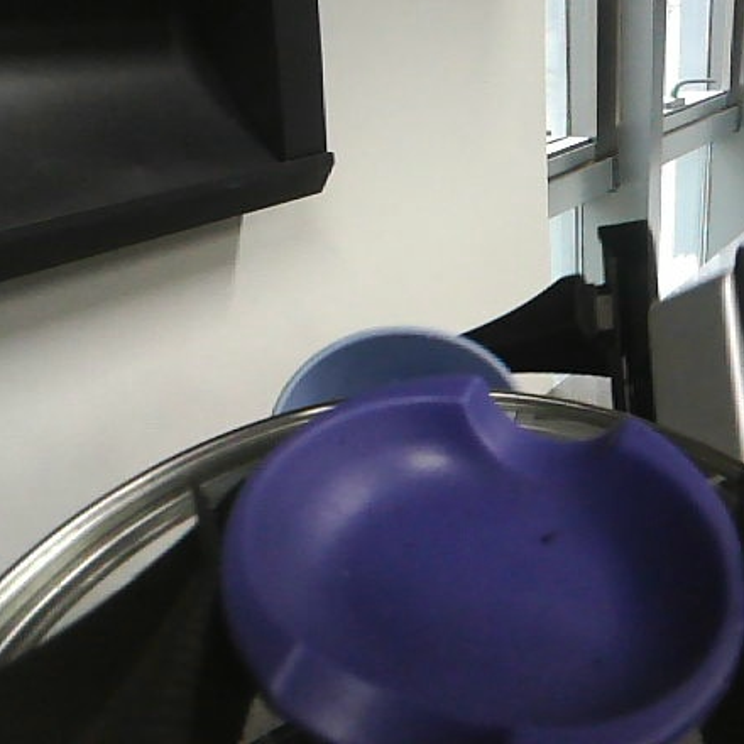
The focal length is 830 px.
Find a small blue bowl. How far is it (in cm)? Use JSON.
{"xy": [447, 575], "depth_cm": 8.9}
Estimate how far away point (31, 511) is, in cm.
41.6
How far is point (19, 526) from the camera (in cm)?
41.2
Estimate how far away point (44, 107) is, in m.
0.36
